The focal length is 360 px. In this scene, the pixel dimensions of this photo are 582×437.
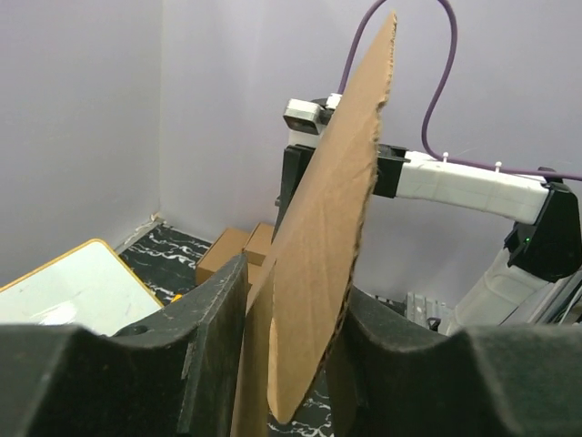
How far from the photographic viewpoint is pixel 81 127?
70.4 centimetres

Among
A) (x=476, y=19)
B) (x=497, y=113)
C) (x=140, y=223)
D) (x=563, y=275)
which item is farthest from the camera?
(x=140, y=223)

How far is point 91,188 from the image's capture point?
781 millimetres

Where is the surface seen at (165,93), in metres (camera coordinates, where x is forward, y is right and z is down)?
(0.889, -0.297, -0.320)

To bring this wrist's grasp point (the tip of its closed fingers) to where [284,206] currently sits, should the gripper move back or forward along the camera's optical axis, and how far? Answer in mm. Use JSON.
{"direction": "forward", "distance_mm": 302}

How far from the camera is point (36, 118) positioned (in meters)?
0.609

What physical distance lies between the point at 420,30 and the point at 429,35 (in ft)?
0.064

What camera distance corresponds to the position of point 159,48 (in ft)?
2.764

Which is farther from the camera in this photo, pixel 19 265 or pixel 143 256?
pixel 143 256

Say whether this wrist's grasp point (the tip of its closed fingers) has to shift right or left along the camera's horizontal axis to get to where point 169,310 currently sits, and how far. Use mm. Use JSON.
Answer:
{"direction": "left", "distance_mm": 27}

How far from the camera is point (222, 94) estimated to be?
841 mm

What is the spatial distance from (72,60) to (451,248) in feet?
2.893

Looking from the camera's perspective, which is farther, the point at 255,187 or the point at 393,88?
the point at 255,187

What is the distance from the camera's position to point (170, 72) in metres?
0.861

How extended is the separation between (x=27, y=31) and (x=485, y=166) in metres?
0.718

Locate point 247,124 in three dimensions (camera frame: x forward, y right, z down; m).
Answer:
(0.854, -0.088, -0.231)

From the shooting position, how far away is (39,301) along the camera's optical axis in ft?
1.879

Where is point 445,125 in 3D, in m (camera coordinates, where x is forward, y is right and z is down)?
(0.714, 0.324, -0.193)

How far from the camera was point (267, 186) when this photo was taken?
909 millimetres

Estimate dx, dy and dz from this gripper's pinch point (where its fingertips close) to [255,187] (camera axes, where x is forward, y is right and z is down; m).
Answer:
(0.772, -0.071, -0.106)

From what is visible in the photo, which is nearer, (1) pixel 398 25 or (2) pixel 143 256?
(1) pixel 398 25

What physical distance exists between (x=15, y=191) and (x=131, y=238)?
13.83 inches

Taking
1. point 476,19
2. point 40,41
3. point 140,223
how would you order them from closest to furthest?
1. point 40,41
2. point 476,19
3. point 140,223

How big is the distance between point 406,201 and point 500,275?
0.336 meters

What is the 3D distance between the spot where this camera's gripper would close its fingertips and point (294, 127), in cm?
32.4

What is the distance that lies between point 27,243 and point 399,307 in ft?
2.716

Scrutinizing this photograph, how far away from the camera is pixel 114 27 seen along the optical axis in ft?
2.303
